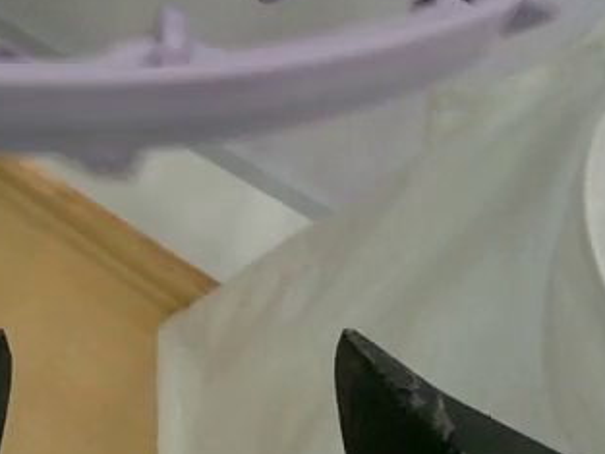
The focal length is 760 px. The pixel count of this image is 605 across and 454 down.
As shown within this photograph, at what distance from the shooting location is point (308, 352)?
0.41 meters

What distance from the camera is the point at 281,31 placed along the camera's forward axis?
573 mm

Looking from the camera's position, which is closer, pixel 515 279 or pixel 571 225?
pixel 571 225

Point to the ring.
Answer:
(151, 89)

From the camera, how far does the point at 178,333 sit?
20.66 inches

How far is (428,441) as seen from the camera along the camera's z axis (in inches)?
3.87

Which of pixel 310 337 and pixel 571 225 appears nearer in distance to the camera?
pixel 571 225

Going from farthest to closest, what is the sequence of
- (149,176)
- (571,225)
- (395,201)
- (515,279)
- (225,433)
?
(149,176) → (225,433) → (395,201) → (515,279) → (571,225)

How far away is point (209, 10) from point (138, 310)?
233 mm

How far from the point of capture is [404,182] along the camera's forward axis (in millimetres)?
341

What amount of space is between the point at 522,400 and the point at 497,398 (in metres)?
0.01

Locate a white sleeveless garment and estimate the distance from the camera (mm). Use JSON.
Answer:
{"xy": [499, 350], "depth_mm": 286}

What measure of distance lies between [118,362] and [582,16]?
0.38 m

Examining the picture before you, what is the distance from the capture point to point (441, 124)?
32.1cm

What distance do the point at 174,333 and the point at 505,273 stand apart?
0.29 meters

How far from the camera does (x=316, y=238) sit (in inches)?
16.41

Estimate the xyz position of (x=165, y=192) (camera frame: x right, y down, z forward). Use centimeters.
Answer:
(-11.2, -2.8, 61.1)

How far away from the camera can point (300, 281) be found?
0.42m

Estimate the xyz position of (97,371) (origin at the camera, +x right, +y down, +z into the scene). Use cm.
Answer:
(-13.9, 9.9, 50.0)
